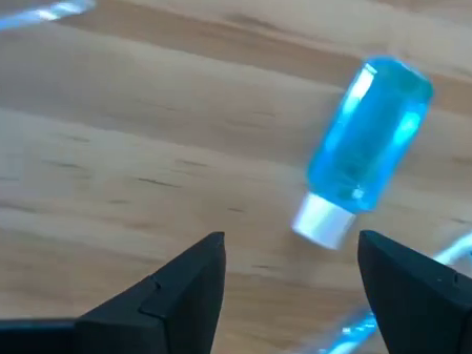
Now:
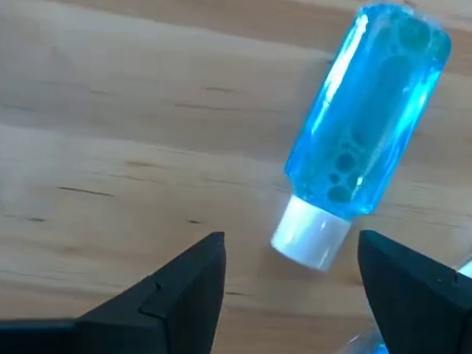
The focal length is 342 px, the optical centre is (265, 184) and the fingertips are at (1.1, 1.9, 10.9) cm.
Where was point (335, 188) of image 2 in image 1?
[345, 189]
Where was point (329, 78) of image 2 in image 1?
[342, 107]
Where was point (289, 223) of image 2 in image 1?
[308, 213]
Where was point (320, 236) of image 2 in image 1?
[332, 224]
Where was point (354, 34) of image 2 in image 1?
[361, 76]
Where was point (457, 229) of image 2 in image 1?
[435, 226]
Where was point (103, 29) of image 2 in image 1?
[177, 63]
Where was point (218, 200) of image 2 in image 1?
[254, 193]
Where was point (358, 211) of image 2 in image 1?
[363, 208]
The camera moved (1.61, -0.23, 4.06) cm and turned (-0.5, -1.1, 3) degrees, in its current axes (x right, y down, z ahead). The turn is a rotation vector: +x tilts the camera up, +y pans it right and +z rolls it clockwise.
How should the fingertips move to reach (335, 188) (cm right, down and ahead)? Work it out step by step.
Match in image 1: (345, 189)
Lens distortion: small
Corrected for the turn = (345, 189) rotated by (0.5, 1.1, -3) degrees = (352, 182)
Disparity in x = 352 - 335 = 17 px
Pixels from centre = 352 - 265 = 87 px
Depth = (focal length · move right - pixels from centre · move ahead) / disparity = (342 · 1.61 - 87 · 4.06) / 17 = (550.62 - 353.22) / 17 = 197.4 / 17 = 11.6 cm
Right of the camera = (x - centre x) · depth / focal length = (335 - 265) · 11.6 / 342 = 2.4 cm
Down from the camera = (y - centre y) · depth / focal length = (188 - 184) · 11.6 / 342 = 0.1 cm
From the fingertips = (right, down, depth) - fingertips = (2.4, 0.1, 11.6) - (1.1, 1.9, 10.9) = (1.3, -1.8, 0.7) cm
Between the fingers? maybe
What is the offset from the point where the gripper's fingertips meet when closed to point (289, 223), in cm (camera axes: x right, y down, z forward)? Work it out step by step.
Match in image 1: (308, 213)
Lens distortion: small
Corrected for the turn = (308, 213) rotated by (0.5, 1.1, -3) degrees = (316, 208)
Disparity in x = 316 - 289 = 27 px
Pixels from centre = 316 - 265 = 51 px
Depth = (focal length · move right - pixels from centre · move ahead) / disparity = (342 · 1.61 - 51 · 4.06) / 27 = (550.62 - 207.06) / 27 = 343.56 / 27 = 12.7 cm
Right of the camera = (x - centre x) · depth / focal length = (289 - 265) · 12.7 / 342 = 0.9 cm
Down from the camera = (y - centre y) · depth / focal length = (223 - 184) · 12.7 / 342 = 1.4 cm
From the fingertips = (right, down, depth) - fingertips = (0.9, 1.4, 12.7) - (1.1, 1.9, 10.9) = (-0.2, -0.5, 1.8) cm
Between the fingers? no
